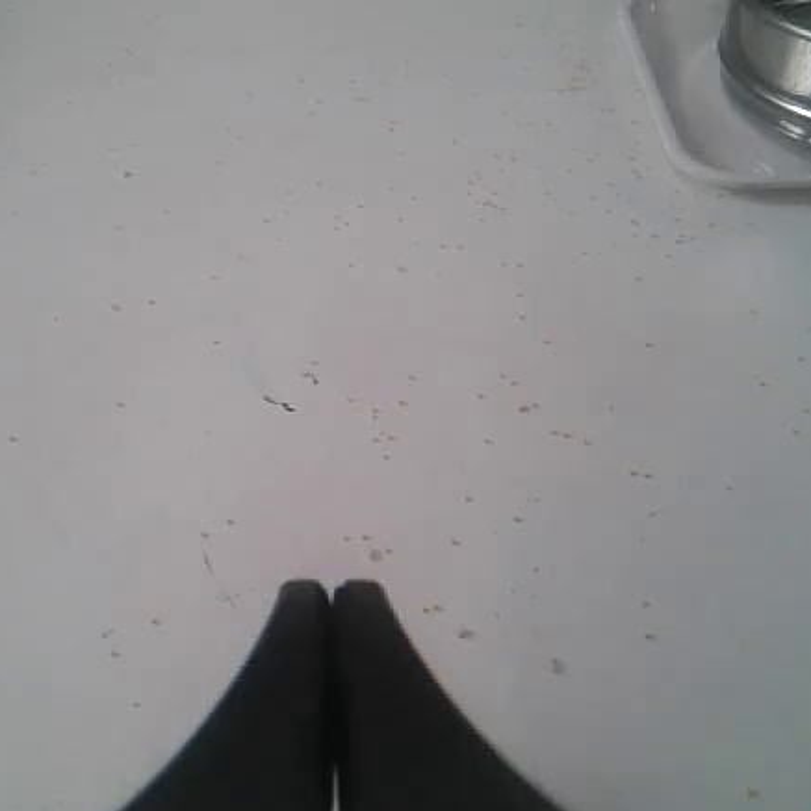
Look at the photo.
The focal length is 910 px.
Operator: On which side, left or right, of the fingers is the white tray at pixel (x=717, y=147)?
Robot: Right.
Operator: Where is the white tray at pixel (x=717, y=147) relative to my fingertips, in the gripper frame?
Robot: 177 mm to the right, 35 mm up and 324 mm forward.
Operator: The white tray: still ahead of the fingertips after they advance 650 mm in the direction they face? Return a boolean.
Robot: False
